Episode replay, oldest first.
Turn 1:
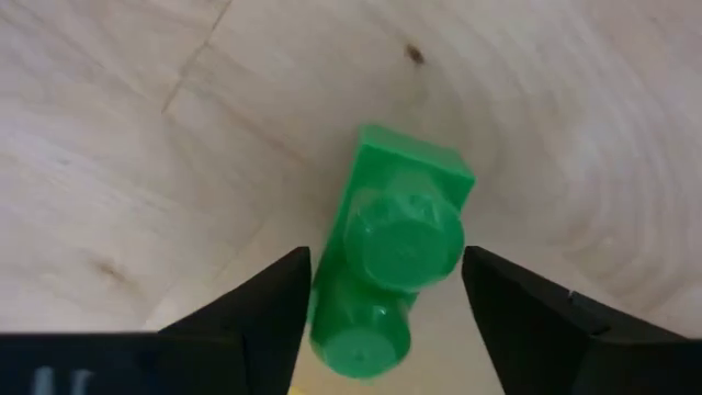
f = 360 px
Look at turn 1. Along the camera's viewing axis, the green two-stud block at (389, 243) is 8.1 cm out.
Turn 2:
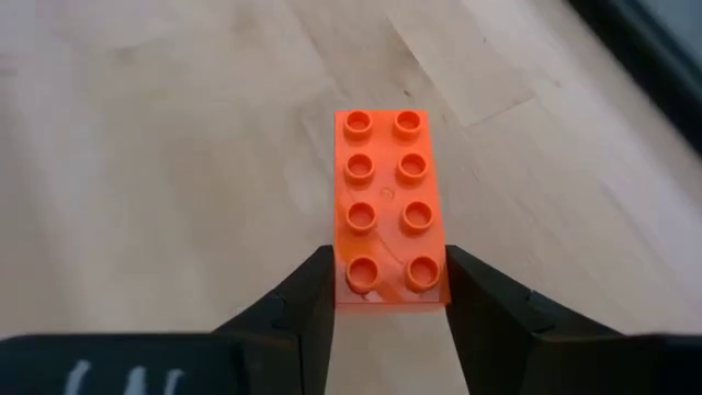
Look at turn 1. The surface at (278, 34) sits 9.7 cm from the camera.
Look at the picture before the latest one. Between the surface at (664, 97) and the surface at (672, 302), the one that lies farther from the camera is the surface at (672, 302).
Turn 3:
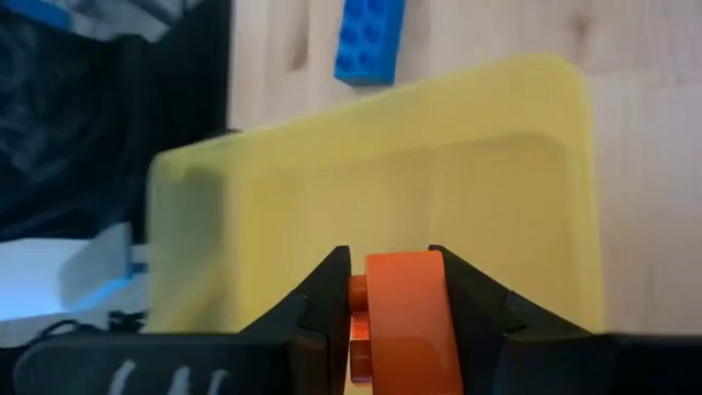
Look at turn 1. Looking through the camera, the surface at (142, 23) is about 9.7 cm away.
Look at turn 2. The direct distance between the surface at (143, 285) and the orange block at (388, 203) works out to 10.3 cm.
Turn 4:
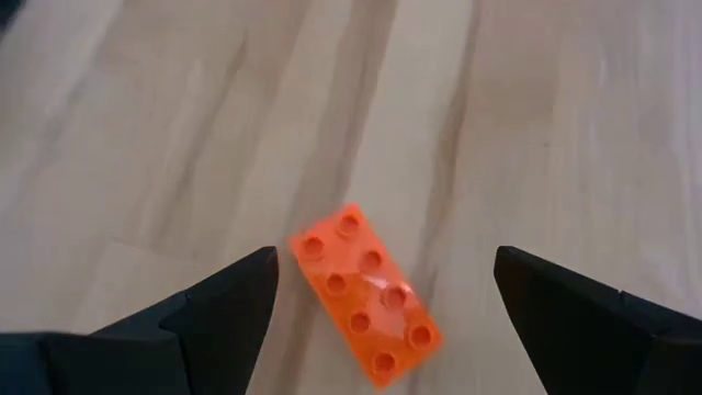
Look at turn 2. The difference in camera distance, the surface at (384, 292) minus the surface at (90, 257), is -3.8 cm.
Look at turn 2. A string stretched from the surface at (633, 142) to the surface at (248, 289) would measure 20.8 cm.
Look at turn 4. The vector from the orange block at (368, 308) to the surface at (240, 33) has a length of 14.8 cm.
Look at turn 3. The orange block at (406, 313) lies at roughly 7.7 cm from the camera.
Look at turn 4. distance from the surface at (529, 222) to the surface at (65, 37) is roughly 23.9 cm
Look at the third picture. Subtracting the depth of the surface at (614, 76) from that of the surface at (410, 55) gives 5.6 cm.
